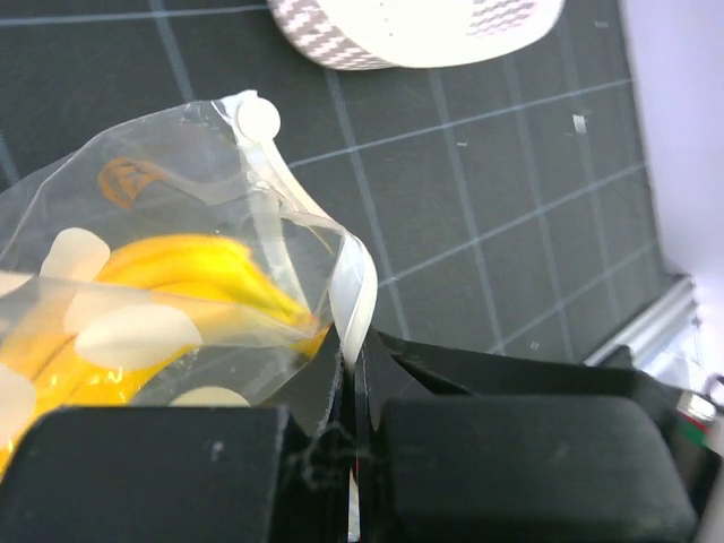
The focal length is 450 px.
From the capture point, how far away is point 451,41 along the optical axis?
1.272 feet

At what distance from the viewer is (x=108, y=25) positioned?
0.25 meters

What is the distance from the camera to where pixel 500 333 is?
43.9 centimetres

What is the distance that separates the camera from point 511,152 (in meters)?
0.44

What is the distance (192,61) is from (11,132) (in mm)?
109

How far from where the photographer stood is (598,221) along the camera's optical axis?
1.734ft

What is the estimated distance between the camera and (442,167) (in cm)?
39.3

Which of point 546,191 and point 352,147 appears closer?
point 352,147

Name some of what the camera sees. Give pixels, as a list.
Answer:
- banana [187, 272]

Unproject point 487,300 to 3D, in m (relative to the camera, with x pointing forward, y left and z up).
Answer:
(0.427, -0.119, -0.025)

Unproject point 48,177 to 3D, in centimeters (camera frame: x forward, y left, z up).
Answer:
(23.9, 17.1, 5.3)

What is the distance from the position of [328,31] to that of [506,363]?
0.23 m

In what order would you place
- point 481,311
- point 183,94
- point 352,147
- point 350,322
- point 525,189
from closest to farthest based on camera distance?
point 350,322 → point 183,94 → point 352,147 → point 481,311 → point 525,189

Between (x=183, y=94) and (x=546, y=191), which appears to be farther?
(x=546, y=191)

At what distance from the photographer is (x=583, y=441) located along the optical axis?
3.2cm

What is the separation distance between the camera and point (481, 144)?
418 millimetres

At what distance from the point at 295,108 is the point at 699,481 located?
30.0 centimetres

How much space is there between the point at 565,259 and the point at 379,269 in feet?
0.82
